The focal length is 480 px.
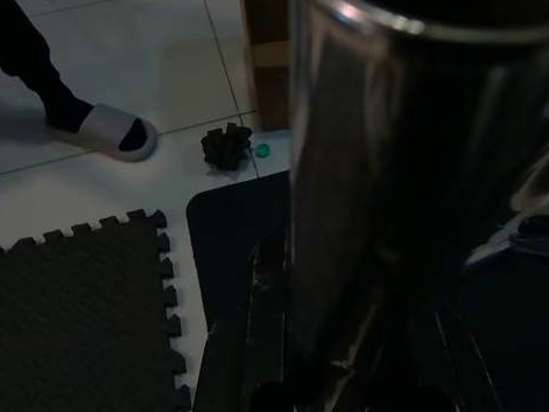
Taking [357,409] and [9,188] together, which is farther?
[9,188]

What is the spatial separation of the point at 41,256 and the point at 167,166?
0.285m

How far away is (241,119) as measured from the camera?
1.028 metres

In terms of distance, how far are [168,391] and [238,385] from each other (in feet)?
2.432

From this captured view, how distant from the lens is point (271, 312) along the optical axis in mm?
70

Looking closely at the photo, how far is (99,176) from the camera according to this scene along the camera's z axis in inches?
38.69

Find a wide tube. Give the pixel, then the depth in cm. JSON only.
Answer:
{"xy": [434, 134], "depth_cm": 4.3}

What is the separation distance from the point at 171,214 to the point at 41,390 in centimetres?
35.4

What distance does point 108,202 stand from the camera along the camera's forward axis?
947mm

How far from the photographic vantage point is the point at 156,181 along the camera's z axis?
3.155 feet

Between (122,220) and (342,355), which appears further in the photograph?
(122,220)

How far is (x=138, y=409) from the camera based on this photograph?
0.730m

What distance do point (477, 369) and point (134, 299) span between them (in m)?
0.809

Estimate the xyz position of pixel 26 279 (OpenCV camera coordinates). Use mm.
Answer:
(-439, 129, 858)

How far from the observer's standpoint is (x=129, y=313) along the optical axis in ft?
2.644

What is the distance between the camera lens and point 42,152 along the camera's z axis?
103.3 cm

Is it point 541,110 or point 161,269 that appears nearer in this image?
point 541,110

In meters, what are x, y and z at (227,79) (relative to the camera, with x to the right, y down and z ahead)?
(-0.109, -0.296, 1.099)
